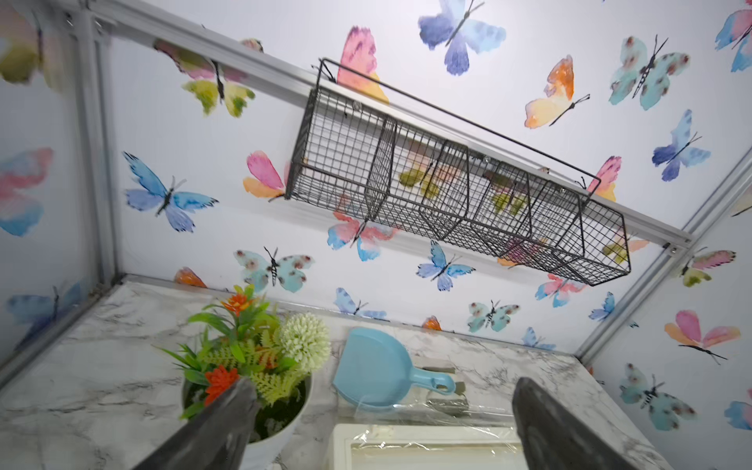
- How far should I advance the hand so its fingertips are level with the potted fake plant at pixel x=248, y=366 in cm? Round it. Return JSON.
- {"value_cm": 11}
- Should the hand be moved left or right to match up with the potted fake plant at pixel x=248, y=366? Return JSON.
- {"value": "left"}
